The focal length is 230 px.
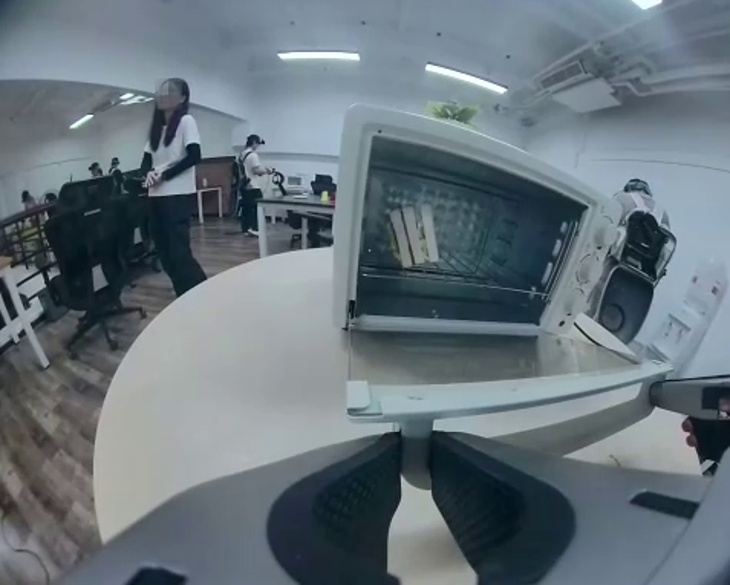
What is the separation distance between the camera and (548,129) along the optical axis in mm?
2950

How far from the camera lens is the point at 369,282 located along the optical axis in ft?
1.120

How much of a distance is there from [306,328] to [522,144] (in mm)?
5493

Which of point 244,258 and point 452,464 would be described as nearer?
point 452,464

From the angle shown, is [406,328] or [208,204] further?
[208,204]

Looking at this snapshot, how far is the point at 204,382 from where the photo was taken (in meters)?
0.233

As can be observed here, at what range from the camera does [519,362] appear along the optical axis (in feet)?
0.932

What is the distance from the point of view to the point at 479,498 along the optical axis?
0.058 meters

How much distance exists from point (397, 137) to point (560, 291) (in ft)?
1.068

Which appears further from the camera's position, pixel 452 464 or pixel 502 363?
pixel 502 363

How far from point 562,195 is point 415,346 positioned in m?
0.297

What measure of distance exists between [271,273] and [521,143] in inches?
212.19

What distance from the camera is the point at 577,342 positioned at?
345mm

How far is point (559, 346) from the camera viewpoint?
0.326 meters

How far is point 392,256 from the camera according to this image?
36.6 cm

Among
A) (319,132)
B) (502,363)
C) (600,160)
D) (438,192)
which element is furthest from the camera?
(319,132)

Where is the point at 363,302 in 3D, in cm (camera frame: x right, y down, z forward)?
(-0.2, 1.4, 32.8)

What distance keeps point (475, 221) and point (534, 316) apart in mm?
196

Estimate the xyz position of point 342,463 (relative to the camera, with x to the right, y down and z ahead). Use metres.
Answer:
(-0.010, 0.060, 0.070)

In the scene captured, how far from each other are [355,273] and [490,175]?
0.212 metres

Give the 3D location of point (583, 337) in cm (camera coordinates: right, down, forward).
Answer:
(47.5, 8.7, 36.4)

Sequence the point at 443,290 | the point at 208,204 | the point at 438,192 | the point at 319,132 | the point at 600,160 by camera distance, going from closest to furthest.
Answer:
the point at 438,192 → the point at 443,290 → the point at 600,160 → the point at 319,132 → the point at 208,204

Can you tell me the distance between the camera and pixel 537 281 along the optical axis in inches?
13.27
